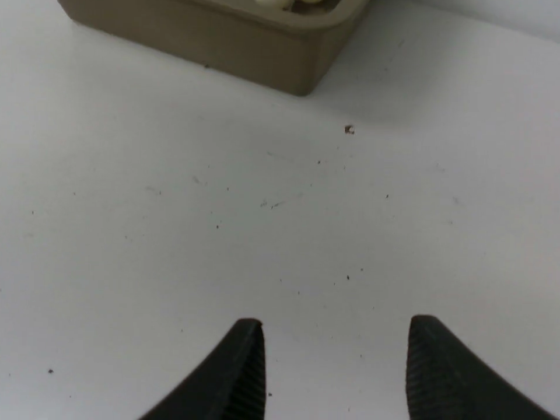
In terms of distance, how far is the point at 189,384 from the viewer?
0.293ft

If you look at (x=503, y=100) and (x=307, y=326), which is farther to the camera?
(x=503, y=100)

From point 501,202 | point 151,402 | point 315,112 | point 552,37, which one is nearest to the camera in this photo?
point 151,402

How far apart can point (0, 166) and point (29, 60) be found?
0.124 metres

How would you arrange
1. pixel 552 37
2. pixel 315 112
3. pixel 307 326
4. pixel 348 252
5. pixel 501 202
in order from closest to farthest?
pixel 307 326 → pixel 348 252 → pixel 501 202 → pixel 315 112 → pixel 552 37

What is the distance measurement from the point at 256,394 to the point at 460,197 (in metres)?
0.313

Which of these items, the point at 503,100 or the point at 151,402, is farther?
the point at 503,100

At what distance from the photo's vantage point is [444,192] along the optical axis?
15.13 inches

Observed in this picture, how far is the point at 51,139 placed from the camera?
41.7 centimetres

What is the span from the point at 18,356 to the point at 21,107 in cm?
21.6

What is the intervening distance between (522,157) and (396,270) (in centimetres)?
15.5

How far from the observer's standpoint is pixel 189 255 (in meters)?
0.351

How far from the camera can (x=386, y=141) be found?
0.418 metres

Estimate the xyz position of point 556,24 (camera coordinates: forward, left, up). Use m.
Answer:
(0.503, -0.270, 0.181)

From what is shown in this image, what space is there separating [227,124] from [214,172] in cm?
5.2

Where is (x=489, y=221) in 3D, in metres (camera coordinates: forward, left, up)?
(0.368, -0.149, -0.008)

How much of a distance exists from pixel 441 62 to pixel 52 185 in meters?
0.344

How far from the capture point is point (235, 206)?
0.376 meters

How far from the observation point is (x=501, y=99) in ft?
1.480

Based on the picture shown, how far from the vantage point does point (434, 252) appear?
35.1cm

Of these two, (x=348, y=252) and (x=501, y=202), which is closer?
(x=348, y=252)

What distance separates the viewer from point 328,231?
14.28 inches

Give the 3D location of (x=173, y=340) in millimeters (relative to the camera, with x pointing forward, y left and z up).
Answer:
(314, 62, -76)
